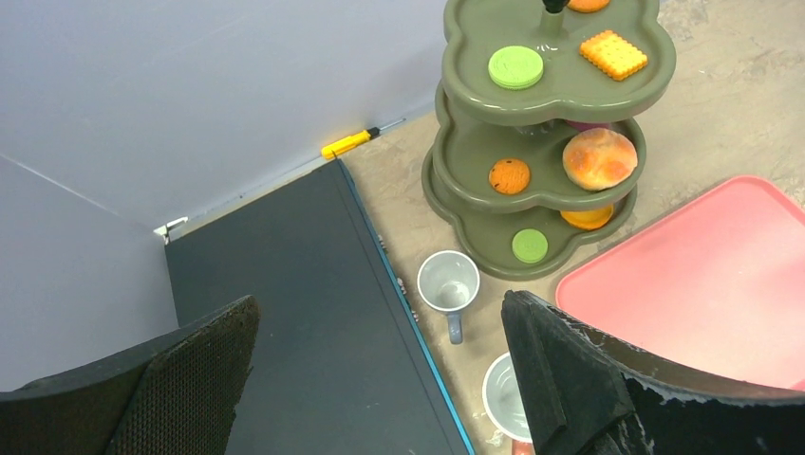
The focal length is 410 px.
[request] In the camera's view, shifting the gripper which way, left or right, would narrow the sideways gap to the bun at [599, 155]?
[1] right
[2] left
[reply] 1
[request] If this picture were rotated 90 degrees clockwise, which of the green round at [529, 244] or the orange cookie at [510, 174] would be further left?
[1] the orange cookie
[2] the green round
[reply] 2
